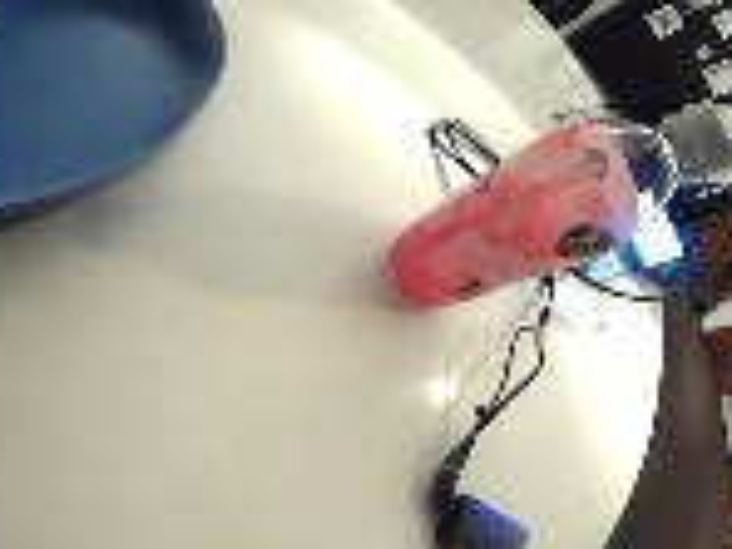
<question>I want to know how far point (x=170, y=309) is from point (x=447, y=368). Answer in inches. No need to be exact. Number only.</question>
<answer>8</answer>
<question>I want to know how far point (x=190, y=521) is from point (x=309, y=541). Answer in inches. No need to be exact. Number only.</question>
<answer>3</answer>
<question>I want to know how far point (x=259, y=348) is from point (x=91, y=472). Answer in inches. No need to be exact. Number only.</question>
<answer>4</answer>
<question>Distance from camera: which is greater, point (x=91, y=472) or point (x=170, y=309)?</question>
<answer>point (x=170, y=309)</answer>
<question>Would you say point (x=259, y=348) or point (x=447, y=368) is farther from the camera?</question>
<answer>point (x=447, y=368)</answer>
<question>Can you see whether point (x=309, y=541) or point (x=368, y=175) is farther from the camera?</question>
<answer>point (x=368, y=175)</answer>
